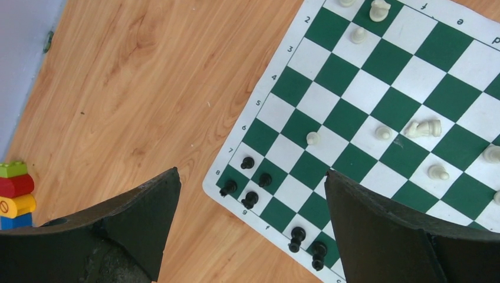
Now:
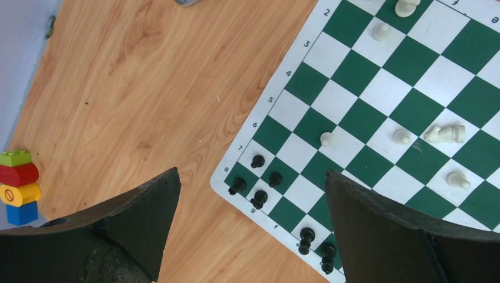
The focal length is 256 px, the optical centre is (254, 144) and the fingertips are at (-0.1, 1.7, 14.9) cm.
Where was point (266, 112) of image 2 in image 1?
[254, 115]
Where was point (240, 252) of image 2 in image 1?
[234, 255]
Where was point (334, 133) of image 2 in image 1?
[319, 132]
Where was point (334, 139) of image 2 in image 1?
[320, 138]
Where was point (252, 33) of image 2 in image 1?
[238, 41]
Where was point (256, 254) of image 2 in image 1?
[249, 256]
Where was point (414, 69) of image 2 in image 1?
[391, 69]
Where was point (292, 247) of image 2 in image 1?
[284, 247]
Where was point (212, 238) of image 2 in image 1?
[206, 242]
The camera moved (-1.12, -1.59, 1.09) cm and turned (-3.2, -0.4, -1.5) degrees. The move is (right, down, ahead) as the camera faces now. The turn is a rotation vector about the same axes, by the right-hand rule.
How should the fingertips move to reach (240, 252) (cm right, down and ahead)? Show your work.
Same point in image 1: (234, 255)
Lens distortion: small
With the camera's turn undone = (234, 255) rotated by (3.2, 0.4, 1.5) degrees = (234, 238)
Shift in y = 238 − 252 = -14 px
Pixels from centre = 238 − 144 = 94 px
Depth = (focal length × move down − pixels from centre × move ahead) ÷ shift = (256 × (-1.59) − 94 × 1.09) ÷ (-14) = (-407.04 − 102.46) ÷ (-14) = -509.5 ÷ (-14) = 36.4 cm
Right of the camera = (x − centre x) × depth ÷ focal length = (240 − 254) × 36.4 ÷ 256 = -2.0 cm
Down from the camera = (y − centre y) × depth ÷ focal length = (252 − 144) × 36.4 ÷ 256 = 15.4 cm
From the fingertips = (right, down, depth) − fingertips = (-2.0, 15.4, 36.4) − (-0.1, 1.7, 14.9) = (-1.9, 13.7, 21.5) cm
Would closing now pinch that exact spot? no
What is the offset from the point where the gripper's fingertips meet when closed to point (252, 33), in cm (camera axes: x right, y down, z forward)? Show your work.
Same point in image 1: (238, 41)
Lens distortion: small, but the shift is too small to rely on once the turn is undone
Depth by eye ≈ 30.3 cm
Right of the camera = (x − centre x) × depth ÷ focal length = (252 − 254) × 30.3 ÷ 256 = -0.2 cm
Down from the camera = (y − centre y) × depth ÷ focal length = (33 − 144) × 30.3 ÷ 256 = -13.1 cm
From the fingertips = (right, down, depth) − fingertips = (-0.2, -13.1, 30.3) − (-0.1, 1.7, 14.9) = (-0.1, -14.8, 15.4) cm
Would closing now pinch that exact spot? no
